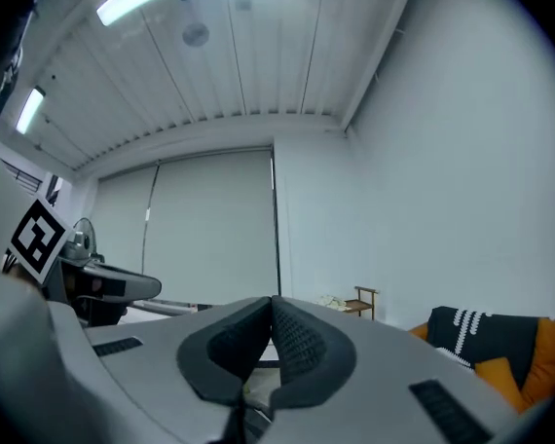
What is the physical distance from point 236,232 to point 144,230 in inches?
59.91

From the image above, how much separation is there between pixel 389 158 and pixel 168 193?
10.095ft

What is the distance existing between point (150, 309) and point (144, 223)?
51.97 inches

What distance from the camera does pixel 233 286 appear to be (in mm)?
1694

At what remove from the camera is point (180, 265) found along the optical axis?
171.4cm

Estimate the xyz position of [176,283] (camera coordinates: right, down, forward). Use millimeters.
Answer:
(-1336, 832, 1641)

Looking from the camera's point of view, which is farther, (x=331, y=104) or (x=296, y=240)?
(x=331, y=104)

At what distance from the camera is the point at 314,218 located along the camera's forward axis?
1.767 m

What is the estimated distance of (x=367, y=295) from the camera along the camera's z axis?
1.449m

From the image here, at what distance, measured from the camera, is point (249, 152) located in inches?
88.62

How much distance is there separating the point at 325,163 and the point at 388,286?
178.3 cm

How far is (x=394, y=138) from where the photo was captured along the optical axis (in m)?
1.279

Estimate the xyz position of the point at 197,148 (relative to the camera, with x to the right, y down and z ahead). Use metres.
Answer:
(-1.352, -1.260, 2.160)

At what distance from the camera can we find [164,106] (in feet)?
5.090

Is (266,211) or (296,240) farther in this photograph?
(266,211)

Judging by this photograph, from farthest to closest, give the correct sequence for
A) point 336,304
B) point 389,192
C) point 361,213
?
point 361,213, point 389,192, point 336,304

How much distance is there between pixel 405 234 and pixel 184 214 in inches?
107.56

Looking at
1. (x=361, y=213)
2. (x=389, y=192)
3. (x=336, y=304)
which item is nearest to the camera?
(x=336, y=304)

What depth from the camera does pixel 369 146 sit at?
1737 millimetres

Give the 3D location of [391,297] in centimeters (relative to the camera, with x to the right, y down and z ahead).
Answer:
(127.4, 82.6, 131.7)

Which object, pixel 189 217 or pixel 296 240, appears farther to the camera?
pixel 189 217

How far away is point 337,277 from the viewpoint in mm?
1587

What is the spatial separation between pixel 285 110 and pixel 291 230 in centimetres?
189.1
